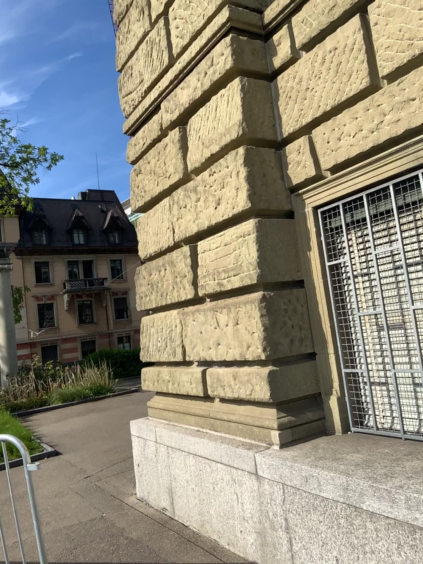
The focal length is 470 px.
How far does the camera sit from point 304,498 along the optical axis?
2.58m

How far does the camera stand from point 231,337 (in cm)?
335

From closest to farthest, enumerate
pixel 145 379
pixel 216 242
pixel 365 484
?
pixel 365 484
pixel 216 242
pixel 145 379

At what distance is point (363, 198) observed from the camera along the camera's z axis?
2930 millimetres

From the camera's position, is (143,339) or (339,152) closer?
(339,152)

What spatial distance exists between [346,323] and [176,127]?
213cm

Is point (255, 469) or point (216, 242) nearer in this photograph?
point (255, 469)

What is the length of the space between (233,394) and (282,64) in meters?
2.33

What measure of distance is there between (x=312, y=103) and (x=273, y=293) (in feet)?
4.17

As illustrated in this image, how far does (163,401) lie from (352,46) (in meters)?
3.21

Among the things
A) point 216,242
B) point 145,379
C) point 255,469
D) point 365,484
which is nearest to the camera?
point 365,484

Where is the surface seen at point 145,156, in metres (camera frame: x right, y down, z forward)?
(-0.61, -1.12, 4.43)

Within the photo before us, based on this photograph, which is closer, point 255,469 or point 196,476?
point 255,469

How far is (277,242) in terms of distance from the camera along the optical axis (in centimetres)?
326

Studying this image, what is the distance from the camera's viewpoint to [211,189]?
3.55 metres

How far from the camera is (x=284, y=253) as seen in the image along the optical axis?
10.7 feet

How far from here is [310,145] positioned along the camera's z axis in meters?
3.13

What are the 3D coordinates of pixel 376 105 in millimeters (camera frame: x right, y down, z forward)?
(942, -964, 2670)

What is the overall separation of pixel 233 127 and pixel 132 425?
2.84 m

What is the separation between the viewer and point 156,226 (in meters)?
4.31

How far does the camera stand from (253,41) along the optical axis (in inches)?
132

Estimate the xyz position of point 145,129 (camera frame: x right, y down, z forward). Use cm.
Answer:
(-61, -137, 443)

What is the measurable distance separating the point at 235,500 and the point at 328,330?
129 cm
